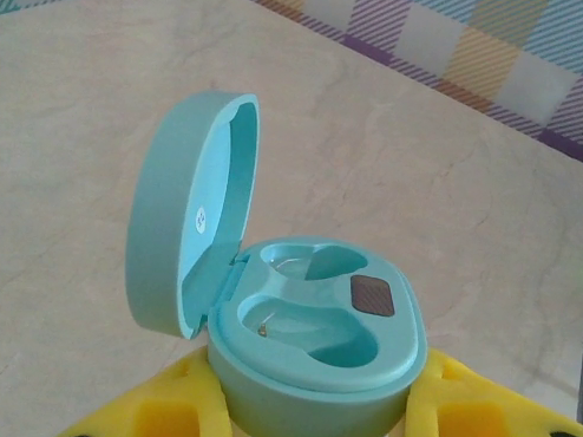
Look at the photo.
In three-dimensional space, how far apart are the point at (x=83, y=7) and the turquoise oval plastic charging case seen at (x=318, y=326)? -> Straight line: 658 millimeters.
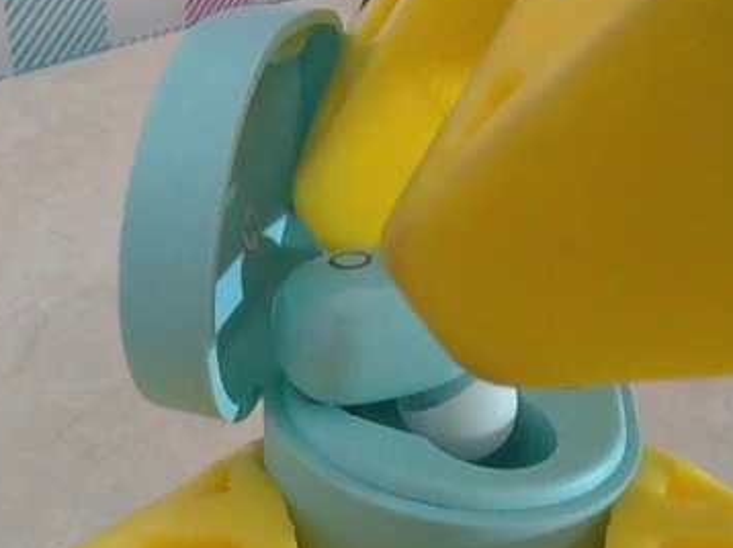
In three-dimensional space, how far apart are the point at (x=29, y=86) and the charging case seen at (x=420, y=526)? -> Straight line: 637 millimeters.
